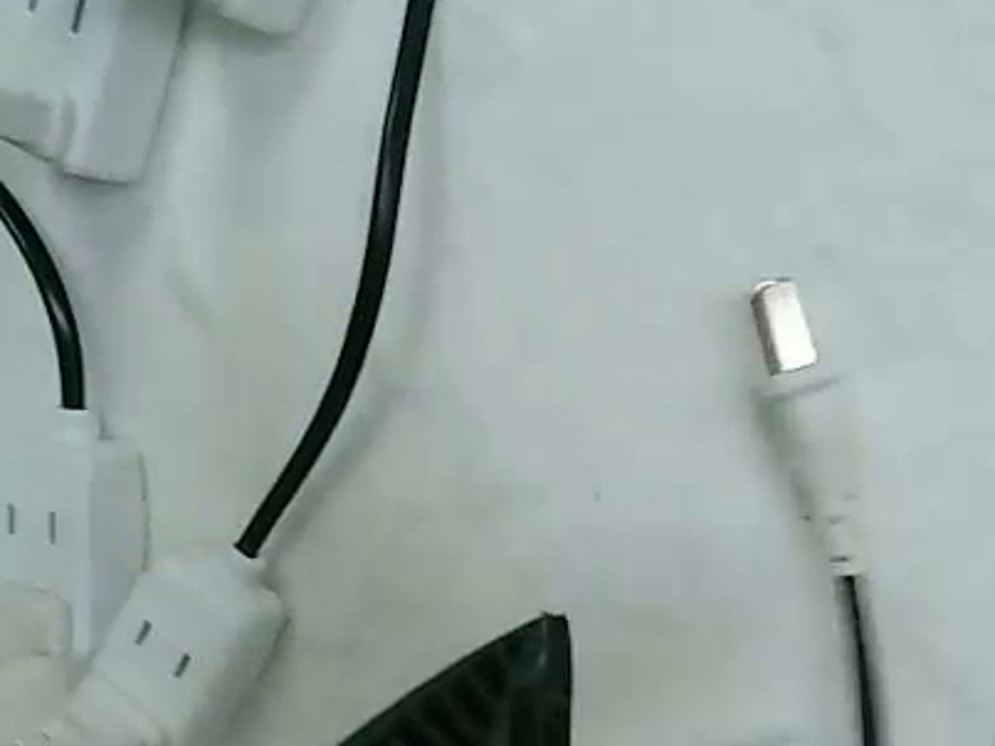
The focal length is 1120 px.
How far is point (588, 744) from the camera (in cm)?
23.9
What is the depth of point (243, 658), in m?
0.257
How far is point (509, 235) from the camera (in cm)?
22.2
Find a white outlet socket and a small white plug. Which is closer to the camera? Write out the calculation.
White outlet socket: pixel (75, 33), depth ~ 22.6 cm
Small white plug: pixel (196, 633), depth ~ 25.4 cm
Compare the depths: 22.6 < 25.4
Closer: white outlet socket
